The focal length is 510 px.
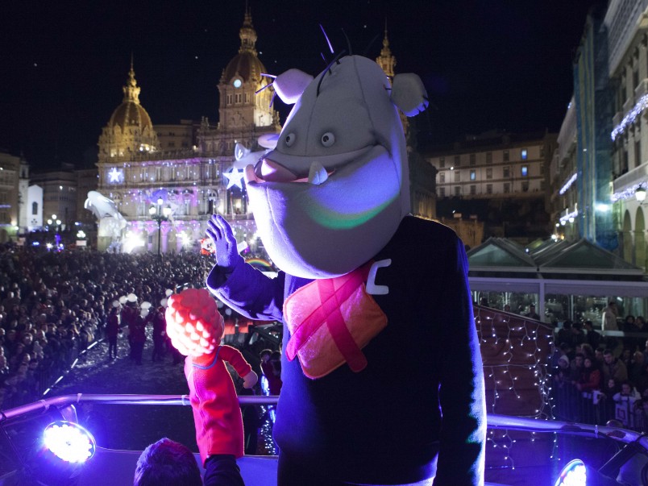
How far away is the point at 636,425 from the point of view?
627 cm

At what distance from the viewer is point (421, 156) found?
63.1 meters

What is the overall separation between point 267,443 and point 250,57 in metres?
55.1

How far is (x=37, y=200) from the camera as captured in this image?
3007 inches

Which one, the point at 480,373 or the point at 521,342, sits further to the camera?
the point at 521,342

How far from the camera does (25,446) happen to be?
12.5 feet

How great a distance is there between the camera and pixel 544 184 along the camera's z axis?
6300cm

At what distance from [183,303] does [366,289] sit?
1.08 meters

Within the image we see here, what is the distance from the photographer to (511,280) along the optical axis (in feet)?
35.4

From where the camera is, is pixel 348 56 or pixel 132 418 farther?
pixel 132 418

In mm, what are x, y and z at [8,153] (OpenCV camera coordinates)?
(-41173, -11680, 65978)

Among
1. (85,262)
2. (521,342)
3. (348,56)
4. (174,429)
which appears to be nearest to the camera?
(348,56)

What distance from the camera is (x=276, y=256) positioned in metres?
1.85

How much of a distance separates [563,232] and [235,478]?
49.9 m

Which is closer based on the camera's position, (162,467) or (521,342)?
(162,467)

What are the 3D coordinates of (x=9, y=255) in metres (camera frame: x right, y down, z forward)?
(-15.90, 0.61, 25.55)

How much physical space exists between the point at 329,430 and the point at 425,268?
0.66 meters

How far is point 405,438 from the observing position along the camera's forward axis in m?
1.72

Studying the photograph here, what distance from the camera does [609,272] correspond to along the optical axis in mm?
10634

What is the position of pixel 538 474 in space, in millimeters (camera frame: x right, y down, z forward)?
(2167, 2334, 5188)

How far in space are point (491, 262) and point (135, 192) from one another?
183 feet

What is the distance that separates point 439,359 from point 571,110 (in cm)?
3816

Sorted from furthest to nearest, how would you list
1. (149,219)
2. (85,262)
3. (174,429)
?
(149,219)
(85,262)
(174,429)
